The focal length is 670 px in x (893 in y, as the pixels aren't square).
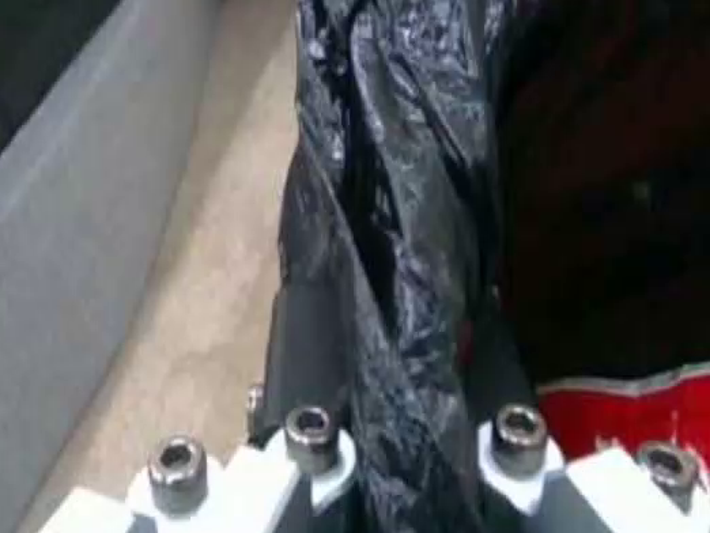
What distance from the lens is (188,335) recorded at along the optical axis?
638 mm

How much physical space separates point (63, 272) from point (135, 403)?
11.1cm

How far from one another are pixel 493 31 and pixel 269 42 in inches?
36.43

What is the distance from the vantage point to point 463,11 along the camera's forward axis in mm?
111

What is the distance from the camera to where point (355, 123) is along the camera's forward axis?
0.114m

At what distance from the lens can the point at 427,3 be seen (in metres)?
0.112

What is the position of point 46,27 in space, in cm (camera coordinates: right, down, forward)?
(-28.0, -16.3, 58.8)

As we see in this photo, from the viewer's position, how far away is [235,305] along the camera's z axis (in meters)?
0.649

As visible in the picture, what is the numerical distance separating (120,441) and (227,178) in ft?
0.995

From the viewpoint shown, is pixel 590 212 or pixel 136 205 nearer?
pixel 590 212

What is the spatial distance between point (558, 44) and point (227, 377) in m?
0.485

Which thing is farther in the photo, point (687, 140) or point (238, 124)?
point (238, 124)

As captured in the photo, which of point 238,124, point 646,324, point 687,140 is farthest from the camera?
point 238,124

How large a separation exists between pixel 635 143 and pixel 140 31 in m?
0.641

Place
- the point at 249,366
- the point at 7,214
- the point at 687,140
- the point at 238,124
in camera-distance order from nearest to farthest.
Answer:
the point at 687,140, the point at 7,214, the point at 249,366, the point at 238,124

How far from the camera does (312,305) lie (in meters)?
0.115

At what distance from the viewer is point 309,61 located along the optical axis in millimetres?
119

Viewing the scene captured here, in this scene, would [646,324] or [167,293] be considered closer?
[646,324]

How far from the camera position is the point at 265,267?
67.6cm

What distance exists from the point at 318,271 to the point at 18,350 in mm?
477

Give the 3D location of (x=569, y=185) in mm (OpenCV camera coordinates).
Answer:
(57, -16, 180)

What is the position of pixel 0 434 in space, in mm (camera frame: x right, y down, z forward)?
(-274, 97, 498)

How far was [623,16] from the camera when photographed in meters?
0.150
